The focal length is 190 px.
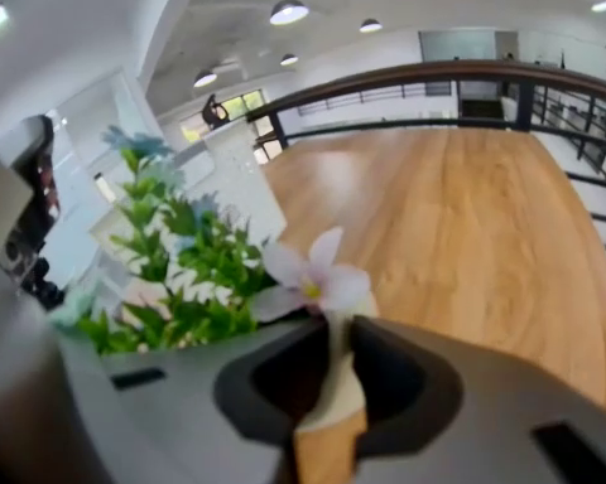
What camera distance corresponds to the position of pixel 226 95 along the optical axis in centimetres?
502.0

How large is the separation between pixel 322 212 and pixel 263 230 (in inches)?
4.95

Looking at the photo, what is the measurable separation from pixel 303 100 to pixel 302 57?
7.38 metres

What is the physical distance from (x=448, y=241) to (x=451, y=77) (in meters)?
0.67

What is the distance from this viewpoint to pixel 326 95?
2.447ft

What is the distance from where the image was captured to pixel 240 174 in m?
0.29

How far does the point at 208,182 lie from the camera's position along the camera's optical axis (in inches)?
9.72

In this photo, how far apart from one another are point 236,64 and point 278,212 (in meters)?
6.14

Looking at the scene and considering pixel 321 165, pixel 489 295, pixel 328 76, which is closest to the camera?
pixel 489 295

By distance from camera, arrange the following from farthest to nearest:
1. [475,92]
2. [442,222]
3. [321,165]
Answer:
1. [475,92]
2. [321,165]
3. [442,222]

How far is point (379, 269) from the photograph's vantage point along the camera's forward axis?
0.24 metres

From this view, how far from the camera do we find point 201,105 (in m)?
4.77

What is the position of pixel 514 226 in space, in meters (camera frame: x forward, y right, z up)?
(0.174, 0.308, 0.016)

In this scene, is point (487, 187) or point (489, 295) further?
point (487, 187)

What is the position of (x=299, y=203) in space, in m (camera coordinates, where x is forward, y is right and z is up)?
(0.449, -0.009, 0.092)

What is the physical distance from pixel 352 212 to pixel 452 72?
655 mm

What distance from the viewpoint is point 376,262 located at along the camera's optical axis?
253 mm

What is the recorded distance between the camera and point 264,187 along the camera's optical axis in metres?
0.34

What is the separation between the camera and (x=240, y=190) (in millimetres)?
296

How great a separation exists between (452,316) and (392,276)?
0.293 feet

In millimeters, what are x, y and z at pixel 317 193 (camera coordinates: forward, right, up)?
(453, 34, 119)

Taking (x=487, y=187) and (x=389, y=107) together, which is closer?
(x=487, y=187)

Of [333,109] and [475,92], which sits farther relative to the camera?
[333,109]
